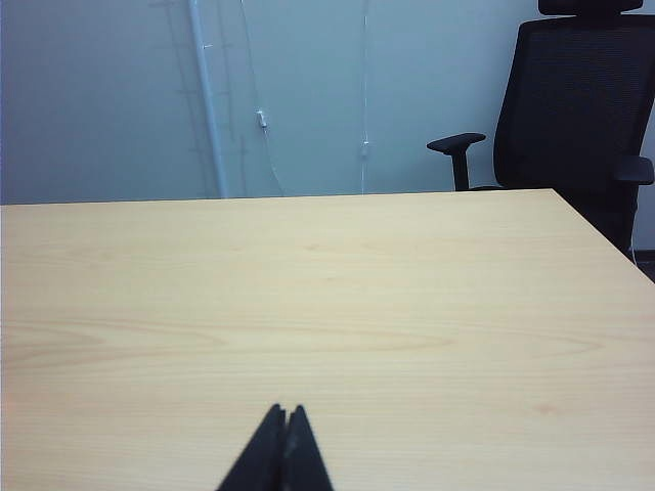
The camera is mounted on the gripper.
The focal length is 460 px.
The camera is separated from the surface at (x=462, y=142) by 172cm.
The camera is separated from the surface at (x=526, y=401) by 33cm.
The camera is separated from the surface at (x=235, y=208) by 74cm.
The camera is separated from the surface at (x=286, y=385) by 36cm.
The camera is separated from the surface at (x=339, y=166) by 198cm.
